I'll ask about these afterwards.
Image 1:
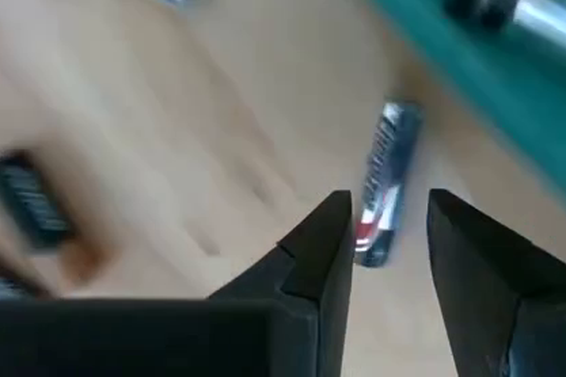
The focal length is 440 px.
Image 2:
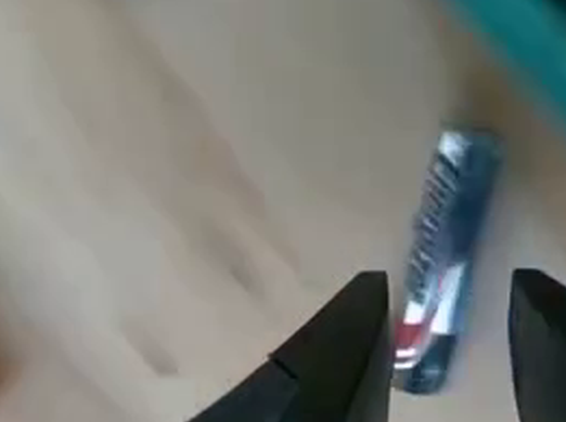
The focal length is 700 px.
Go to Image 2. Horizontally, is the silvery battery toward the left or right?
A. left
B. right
B.
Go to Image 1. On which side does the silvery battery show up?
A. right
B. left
A.
